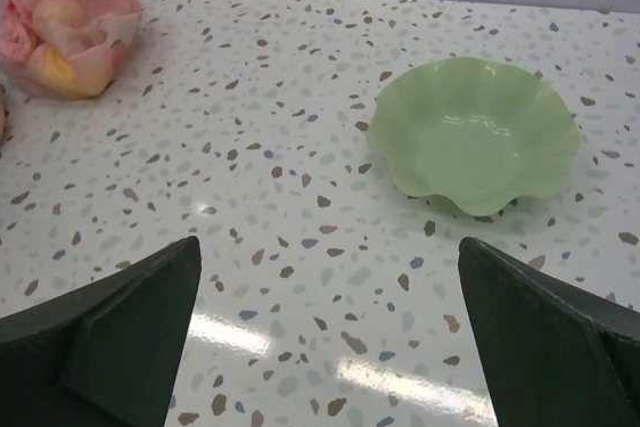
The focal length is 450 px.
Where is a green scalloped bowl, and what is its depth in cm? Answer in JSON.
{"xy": [473, 136], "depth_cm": 56.1}
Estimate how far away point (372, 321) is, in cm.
44.9
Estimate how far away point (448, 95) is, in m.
0.57
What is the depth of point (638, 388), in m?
0.06
